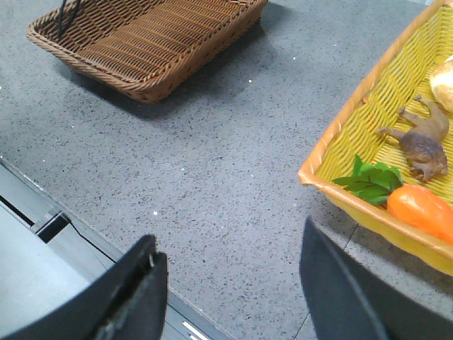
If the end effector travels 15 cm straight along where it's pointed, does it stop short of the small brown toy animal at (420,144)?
Yes.
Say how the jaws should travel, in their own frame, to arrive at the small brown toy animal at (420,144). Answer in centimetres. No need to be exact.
Right by 19 cm, down by 4 cm and forward by 24 cm.
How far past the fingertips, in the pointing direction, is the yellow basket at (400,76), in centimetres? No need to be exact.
~34 cm.
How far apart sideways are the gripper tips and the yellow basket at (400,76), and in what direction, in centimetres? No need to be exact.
Right by 21 cm.
